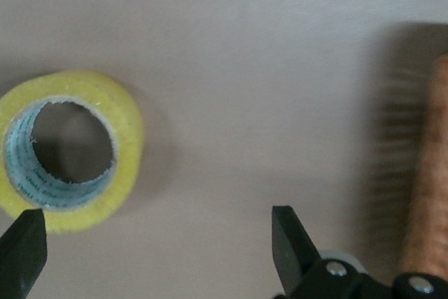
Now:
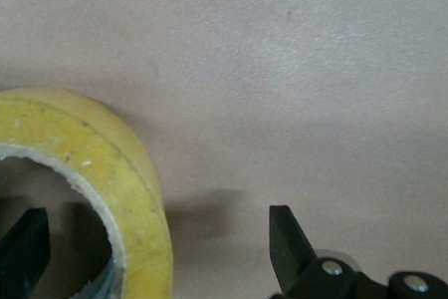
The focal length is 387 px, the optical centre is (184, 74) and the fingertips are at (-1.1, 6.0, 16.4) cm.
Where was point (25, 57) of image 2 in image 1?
[68, 52]
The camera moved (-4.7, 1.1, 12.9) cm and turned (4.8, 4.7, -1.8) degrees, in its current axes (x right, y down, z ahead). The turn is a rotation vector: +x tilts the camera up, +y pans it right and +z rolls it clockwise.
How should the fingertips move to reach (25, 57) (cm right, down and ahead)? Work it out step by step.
Match in image 1: (68, 52)
Lens distortion: small
Corrected for the turn = (68, 52) rotated by (-4.8, -4.7, 1.8) degrees = (33, 80)
Shift in y = 80 - 57 = 23 px
Pixels from centre = 80 - 74 = 6 px
Depth = (focal length × move down - pixels from centre × move ahead) / shift = (387 × 1.1 - 6 × 12.9) / 23 = (425.7 - 77.4) / 23 = 348.3 / 23 = 15.1 cm
Right of the camera = (x - centre x) × depth / focal length = (25 - 184) × 15.1 / 387 = -6.2 cm
Down from the camera = (y - centre y) × depth / focal length = (57 - 74) × 15.1 / 387 = -0.7 cm
Offset = (right, down, depth) - fingertips = (-6.2, -0.7, 15.1) - (-1.1, 6.0, 16.4) = (-5.1, -6.7, -1.3) cm
Would the fingertips close on that exact spot? no
